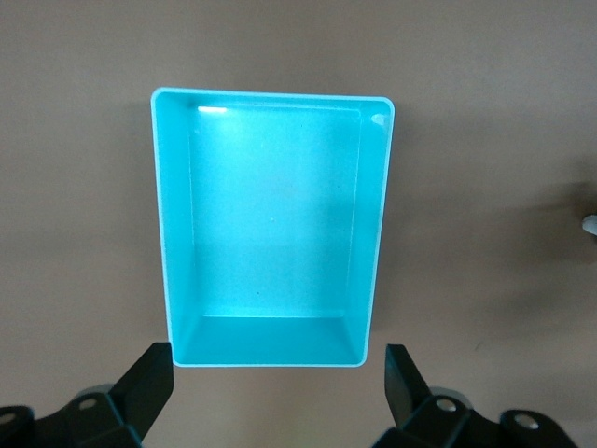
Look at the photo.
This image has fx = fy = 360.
Is the blue container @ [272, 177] positioned to the left or right of the gripper in this frame?
left
Ignoring left-right and up-down, how far ahead of the fingers along the gripper's axis is the blue container? Use millimetres.
326
